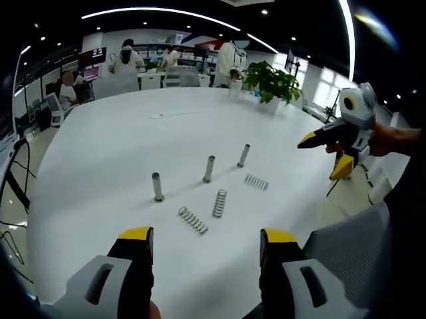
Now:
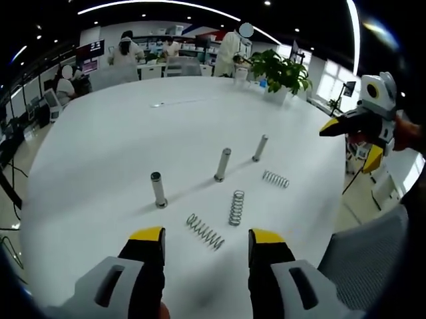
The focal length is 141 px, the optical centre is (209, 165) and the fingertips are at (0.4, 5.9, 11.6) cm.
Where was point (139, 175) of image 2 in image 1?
[138, 177]
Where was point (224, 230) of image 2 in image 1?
[209, 220]
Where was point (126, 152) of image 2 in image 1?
[129, 157]
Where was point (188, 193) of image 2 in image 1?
[181, 193]
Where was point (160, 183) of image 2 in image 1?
[158, 181]
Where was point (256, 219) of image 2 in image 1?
[237, 215]
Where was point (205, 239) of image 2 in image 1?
[193, 227]
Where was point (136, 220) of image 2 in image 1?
[136, 214]
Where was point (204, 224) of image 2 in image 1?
[192, 215]
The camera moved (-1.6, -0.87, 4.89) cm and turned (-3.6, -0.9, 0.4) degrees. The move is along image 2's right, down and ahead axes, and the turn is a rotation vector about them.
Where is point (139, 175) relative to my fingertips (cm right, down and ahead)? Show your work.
Match in image 1: (138, 177)
Lens distortion: small
With the camera's turn undone = (138, 177) rotated by (3.6, 0.9, -0.4) degrees = (141, 169)
Shift in y = 169 - 175 = -6 px, too small to triangulate
Depth ≈ 20.9 cm
Right of the camera ≈ -11.4 cm
Down from the camera ≈ 1.5 cm
Offset = (right, down, depth) - fingertips = (-11.4, 1.5, 20.9) - (0.4, 5.9, 11.6) = (-11.8, -4.4, 9.3) cm
Would closing now pinch that exact spot? no
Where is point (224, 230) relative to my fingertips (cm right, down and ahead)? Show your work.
Match in image 1: (209, 220)
Lens distortion: too large to triangulate
Depth ≈ 16.6 cm
Right of the camera ≈ 1.9 cm
Down from the camera ≈ 8.2 cm
Offset = (right, down, depth) - fingertips = (1.9, 8.2, 16.6) - (0.4, 5.9, 11.6) = (1.5, 2.3, 5.0) cm
Would closing now pinch that exact spot? no
